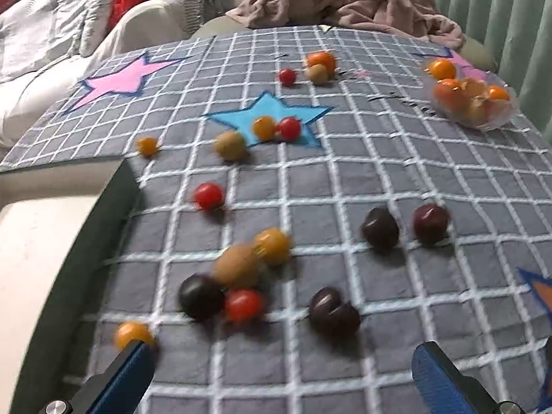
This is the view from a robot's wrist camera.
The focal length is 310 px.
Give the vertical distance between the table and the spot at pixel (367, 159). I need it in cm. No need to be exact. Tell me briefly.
Its height is 0 centimetres.
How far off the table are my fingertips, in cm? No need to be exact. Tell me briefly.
I'd estimate 3 centimetres.
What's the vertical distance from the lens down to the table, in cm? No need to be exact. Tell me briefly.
The camera is at 16 centimetres.
